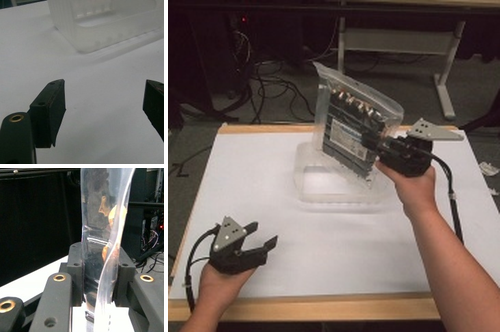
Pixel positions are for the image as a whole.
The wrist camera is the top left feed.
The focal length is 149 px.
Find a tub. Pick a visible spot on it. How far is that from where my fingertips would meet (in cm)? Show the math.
Where the fingertips would meet: pixel (102, 92), depth ≈ 11.4 cm
Tub: pixel (109, 24), depth ≈ 23.2 cm
Ahead = object depth − fingertip depth = 23.2 − 11.4 = 11.8 cm
Right of the fingertips ≈ 2.1 cm
Down from the fingertips ≈ -9.8 cm
Total distance = √(ahead² + right² + down²) = √(11.8² + 2.1² + (-9.8)²) = 15.5 cm
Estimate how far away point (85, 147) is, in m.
0.153
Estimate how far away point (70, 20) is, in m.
0.219
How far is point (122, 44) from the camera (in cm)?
27.9
